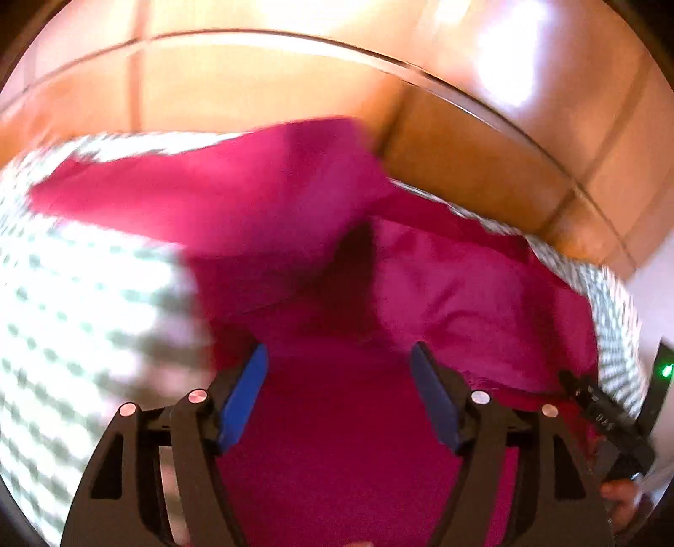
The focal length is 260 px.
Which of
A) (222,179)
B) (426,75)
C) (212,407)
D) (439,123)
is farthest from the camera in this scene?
(439,123)

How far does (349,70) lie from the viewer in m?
0.236

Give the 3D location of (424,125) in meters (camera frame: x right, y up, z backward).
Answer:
(0.121, 0.211, -0.286)

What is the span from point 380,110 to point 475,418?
339 mm

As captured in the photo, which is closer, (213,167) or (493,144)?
(213,167)

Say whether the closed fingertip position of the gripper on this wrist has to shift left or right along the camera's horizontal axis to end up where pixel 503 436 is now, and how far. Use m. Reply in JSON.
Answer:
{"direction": "right", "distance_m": 0.048}

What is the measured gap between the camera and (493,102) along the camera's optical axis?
0.238 metres

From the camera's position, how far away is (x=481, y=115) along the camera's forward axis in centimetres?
25.8

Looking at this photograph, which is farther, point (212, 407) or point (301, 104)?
point (301, 104)

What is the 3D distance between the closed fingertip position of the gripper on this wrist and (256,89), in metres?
0.324

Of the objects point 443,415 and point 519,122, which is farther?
point 519,122

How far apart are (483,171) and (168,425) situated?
0.447 metres

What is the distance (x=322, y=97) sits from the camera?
266 millimetres

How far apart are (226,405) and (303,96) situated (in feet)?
1.106

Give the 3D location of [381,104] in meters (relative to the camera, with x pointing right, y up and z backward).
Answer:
(0.060, 0.227, -0.271)

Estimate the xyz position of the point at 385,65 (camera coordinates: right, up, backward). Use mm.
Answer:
(62, 262, -227)

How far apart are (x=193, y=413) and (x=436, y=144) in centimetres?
38.4

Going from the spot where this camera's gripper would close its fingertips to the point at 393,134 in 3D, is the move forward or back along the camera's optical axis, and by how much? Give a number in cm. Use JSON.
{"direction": "forward", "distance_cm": 17.1}

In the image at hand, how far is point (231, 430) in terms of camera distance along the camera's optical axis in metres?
0.067

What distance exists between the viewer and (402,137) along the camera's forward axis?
305 millimetres

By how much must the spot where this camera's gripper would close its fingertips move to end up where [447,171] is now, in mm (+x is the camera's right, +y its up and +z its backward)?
(171, 201, -206)

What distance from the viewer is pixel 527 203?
14.07 inches

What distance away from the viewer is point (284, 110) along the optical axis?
0.917ft

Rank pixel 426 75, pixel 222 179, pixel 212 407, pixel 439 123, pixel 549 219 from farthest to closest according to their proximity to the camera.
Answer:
pixel 549 219
pixel 439 123
pixel 426 75
pixel 222 179
pixel 212 407

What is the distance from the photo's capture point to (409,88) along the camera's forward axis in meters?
0.248

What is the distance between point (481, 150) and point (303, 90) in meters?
0.263
